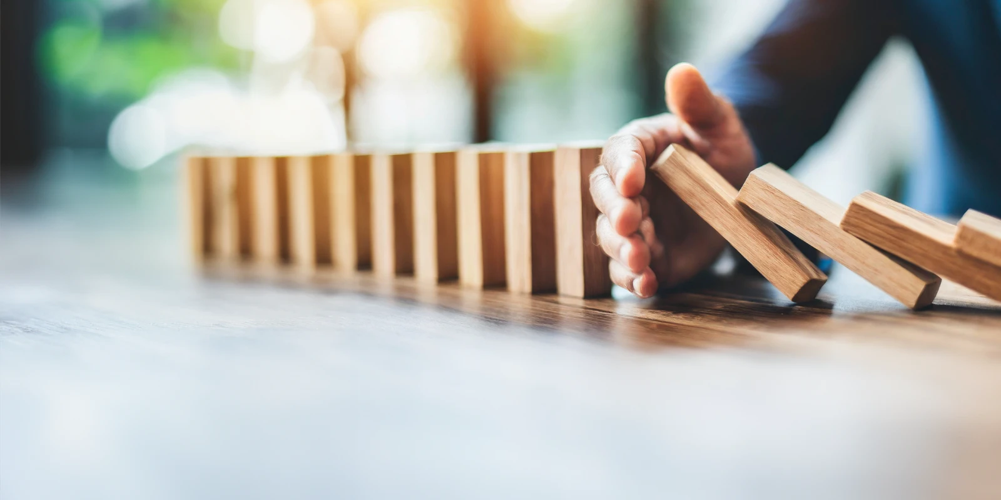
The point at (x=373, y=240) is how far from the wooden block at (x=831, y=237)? 9.2 in
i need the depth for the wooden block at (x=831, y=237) 15.6 in
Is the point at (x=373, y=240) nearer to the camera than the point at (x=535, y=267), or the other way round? The point at (x=535, y=267)
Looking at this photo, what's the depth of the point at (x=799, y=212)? 15.7 in
